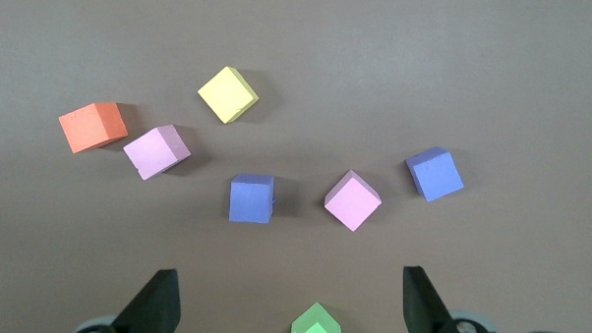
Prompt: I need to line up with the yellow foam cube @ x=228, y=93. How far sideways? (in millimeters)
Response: left 116 millimeters

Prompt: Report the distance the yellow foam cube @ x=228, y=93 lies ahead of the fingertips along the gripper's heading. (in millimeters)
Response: approximately 410 millimeters

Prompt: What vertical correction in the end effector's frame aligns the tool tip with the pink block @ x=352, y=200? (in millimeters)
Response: down 87 millimeters

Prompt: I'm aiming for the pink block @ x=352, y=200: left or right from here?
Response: right

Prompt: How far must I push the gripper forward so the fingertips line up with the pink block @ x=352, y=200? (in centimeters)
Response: approximately 39.9 centimeters

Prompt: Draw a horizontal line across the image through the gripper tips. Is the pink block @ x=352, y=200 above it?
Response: yes

